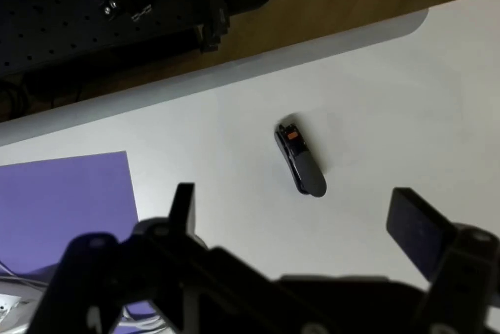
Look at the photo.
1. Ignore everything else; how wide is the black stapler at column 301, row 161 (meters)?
About 0.041 meters.
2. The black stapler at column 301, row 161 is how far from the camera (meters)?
I'd say 0.581 meters.
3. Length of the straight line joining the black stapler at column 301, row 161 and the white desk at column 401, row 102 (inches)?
roughly 8.8 inches
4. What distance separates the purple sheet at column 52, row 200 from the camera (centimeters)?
Estimated at 58.3 centimeters.
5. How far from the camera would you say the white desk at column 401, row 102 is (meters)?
I'd say 0.640 meters.
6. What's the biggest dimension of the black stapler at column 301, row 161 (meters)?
0.126 meters end to end.
